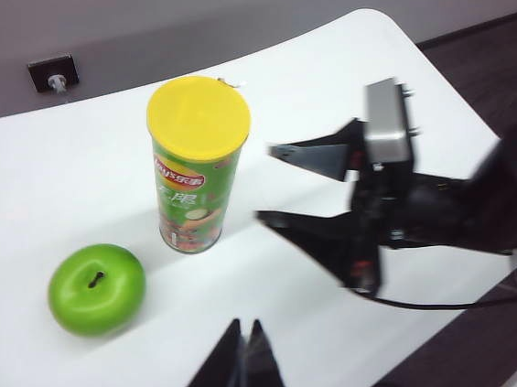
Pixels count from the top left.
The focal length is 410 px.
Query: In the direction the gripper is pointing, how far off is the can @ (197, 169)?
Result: approximately 19.1 cm
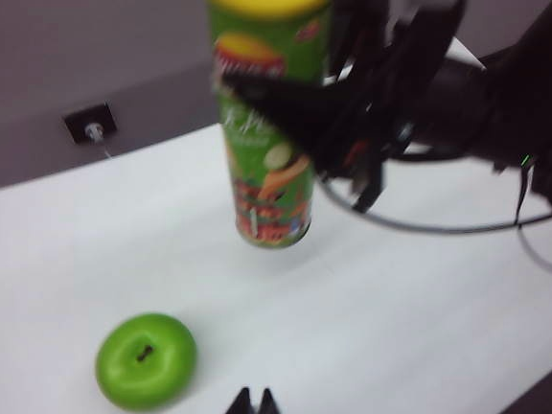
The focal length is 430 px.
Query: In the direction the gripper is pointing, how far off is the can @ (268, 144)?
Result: approximately 20.4 cm
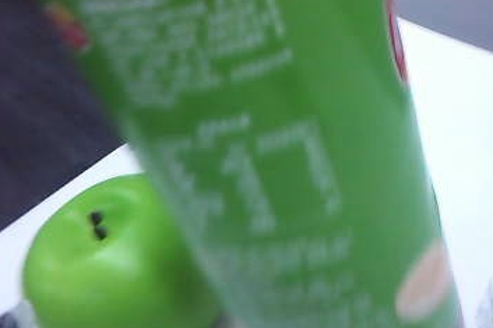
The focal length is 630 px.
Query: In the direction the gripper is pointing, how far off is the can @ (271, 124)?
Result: approximately 3.1 cm
